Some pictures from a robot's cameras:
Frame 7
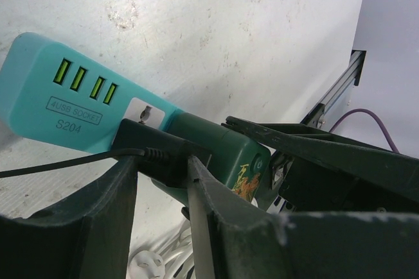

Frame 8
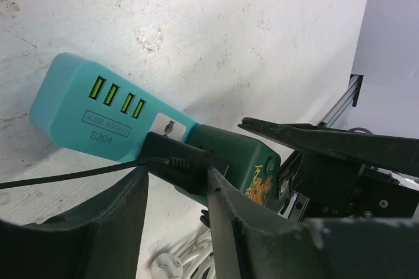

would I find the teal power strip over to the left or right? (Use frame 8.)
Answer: left
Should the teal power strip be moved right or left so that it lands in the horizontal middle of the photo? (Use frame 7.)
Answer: right
